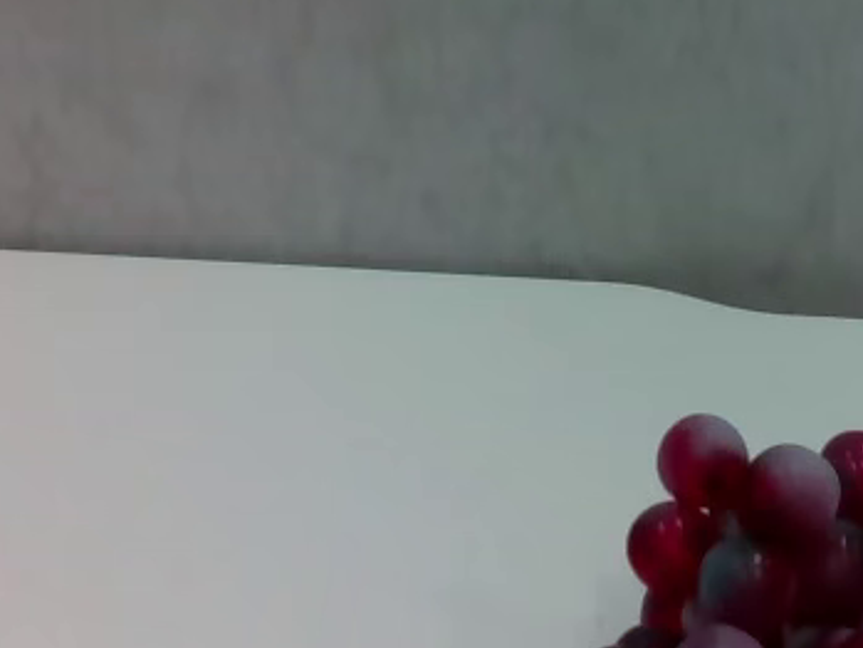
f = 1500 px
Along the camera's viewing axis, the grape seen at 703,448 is 29 centimetres out.
